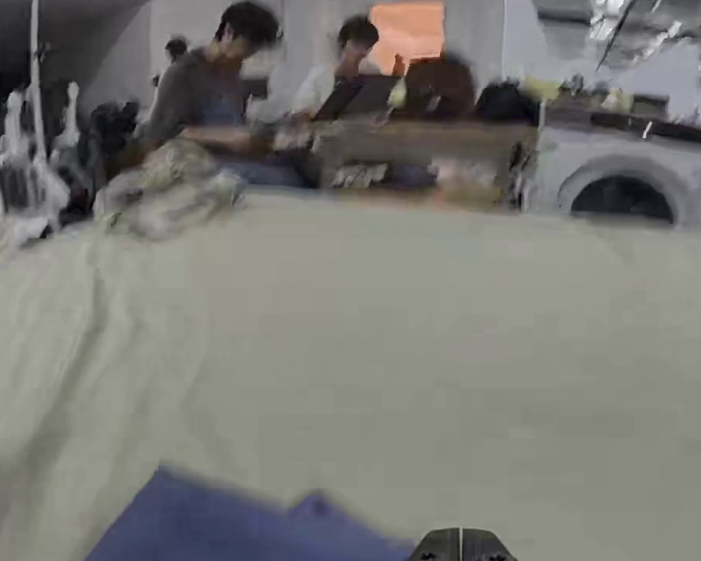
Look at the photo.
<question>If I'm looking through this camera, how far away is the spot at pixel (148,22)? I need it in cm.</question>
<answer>418.0 cm</answer>
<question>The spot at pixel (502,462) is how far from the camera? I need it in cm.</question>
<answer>25.1 cm</answer>
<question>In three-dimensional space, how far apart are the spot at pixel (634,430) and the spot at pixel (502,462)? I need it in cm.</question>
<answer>10.6 cm</answer>
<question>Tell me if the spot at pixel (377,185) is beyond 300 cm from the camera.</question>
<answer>no</answer>
